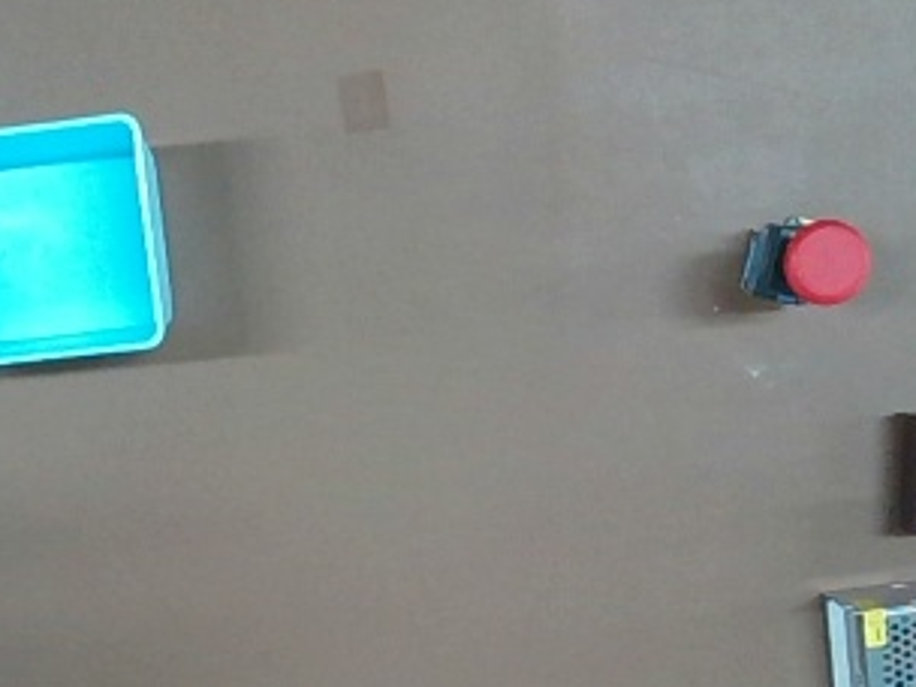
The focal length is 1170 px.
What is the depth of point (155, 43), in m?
0.596
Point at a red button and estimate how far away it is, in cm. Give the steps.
Position in the image: (827, 257)
Endpoints: (784, 262), (869, 262)
Span in the image = 869 - 784 = 85 px
Physical span ≈ 3.9 cm
Depth = focal length × physical span / span in the image = 1170 × 3.9 / 85 = 53.7 cm
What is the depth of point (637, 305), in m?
0.602
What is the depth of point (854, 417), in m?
0.605
